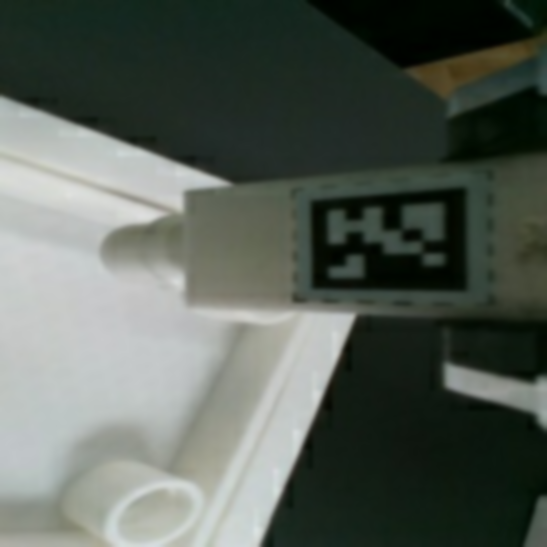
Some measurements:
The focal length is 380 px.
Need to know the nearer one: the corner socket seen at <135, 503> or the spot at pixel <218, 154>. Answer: The nearer one is the corner socket seen at <135, 503>.
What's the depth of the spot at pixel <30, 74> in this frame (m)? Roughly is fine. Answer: Roughly 0.19 meters.
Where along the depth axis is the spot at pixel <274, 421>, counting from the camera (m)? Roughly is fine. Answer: I'd estimate 0.22 meters.
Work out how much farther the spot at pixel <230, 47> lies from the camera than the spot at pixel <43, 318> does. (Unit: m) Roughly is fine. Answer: Roughly 0.05 meters farther from the camera.
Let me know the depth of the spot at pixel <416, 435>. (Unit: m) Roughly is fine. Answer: Approximately 0.32 meters.
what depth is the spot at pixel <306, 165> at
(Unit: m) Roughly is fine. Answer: Roughly 0.27 meters.
